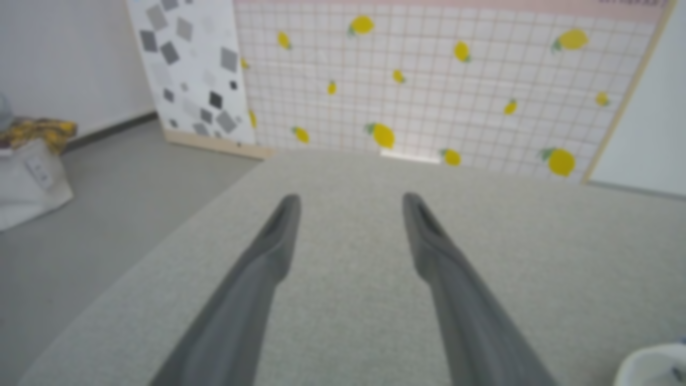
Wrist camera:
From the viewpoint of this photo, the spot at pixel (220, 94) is 1115mm away.
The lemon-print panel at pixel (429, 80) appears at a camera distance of 842mm.
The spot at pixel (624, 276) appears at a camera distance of 235mm.
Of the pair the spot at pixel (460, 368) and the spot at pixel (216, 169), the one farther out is the spot at pixel (216, 169).
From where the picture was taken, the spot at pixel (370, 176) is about 405mm away.
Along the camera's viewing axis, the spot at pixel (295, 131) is 1093mm out.
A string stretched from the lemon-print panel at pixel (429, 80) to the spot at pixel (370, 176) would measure 593mm.
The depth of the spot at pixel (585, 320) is 201mm.
